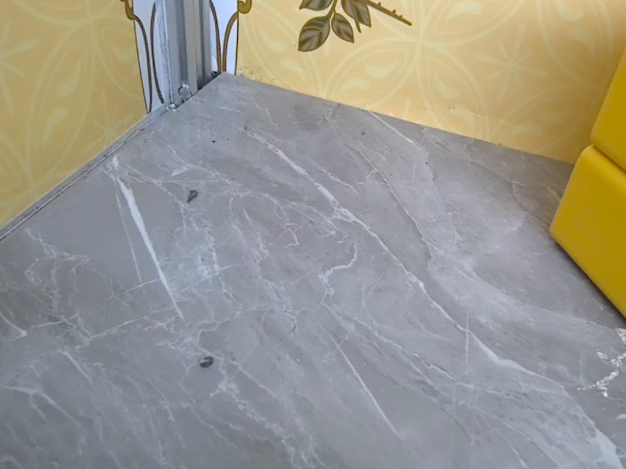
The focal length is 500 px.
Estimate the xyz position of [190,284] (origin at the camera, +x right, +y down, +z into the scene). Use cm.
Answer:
(-6.7, 2.7, 29.8)

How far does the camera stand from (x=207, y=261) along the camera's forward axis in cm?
31.3

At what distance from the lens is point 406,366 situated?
0.263 m

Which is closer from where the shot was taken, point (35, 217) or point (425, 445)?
point (425, 445)

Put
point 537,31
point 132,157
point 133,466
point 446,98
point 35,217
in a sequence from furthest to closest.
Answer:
point 446,98
point 537,31
point 132,157
point 35,217
point 133,466

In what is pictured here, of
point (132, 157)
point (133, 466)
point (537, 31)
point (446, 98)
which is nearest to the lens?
point (133, 466)

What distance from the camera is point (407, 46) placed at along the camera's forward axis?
1.594ft

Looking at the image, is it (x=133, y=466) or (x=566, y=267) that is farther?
(x=566, y=267)

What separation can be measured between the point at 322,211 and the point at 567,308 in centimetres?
18.0

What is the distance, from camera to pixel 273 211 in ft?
1.170

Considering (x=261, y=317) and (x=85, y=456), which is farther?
(x=261, y=317)

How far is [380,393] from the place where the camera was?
24.9 cm

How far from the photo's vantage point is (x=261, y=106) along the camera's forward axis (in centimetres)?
48.1

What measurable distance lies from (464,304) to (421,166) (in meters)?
0.162

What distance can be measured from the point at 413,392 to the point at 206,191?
0.658 ft

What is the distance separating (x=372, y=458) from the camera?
8.79 inches

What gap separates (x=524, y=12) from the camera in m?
0.436

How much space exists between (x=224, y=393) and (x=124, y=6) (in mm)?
352

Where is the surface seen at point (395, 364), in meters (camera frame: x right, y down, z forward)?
(0.046, 0.066, 0.263)

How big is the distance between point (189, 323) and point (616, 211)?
0.261 metres

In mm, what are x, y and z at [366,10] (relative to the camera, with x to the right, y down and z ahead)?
(55, -204, 481)

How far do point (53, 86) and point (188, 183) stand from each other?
0.126 metres

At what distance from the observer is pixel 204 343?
0.267 metres
